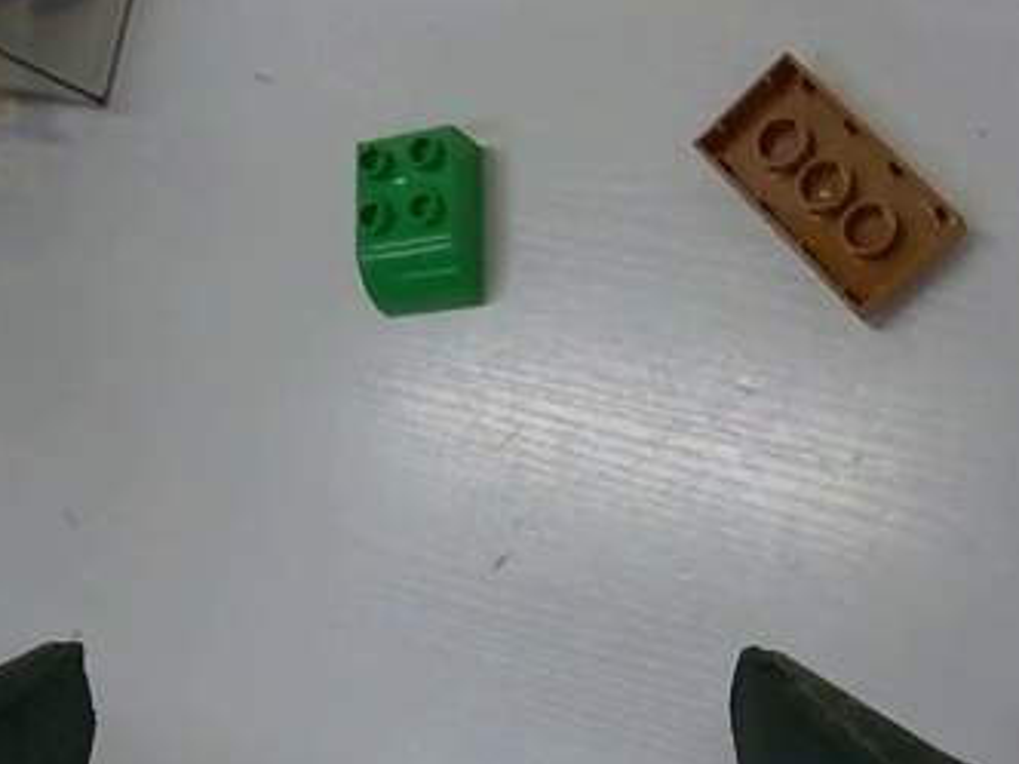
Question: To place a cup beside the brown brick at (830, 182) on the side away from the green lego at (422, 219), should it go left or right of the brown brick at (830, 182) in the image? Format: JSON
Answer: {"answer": "right"}

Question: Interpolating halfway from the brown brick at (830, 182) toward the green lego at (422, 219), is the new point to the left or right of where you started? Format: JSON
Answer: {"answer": "left"}

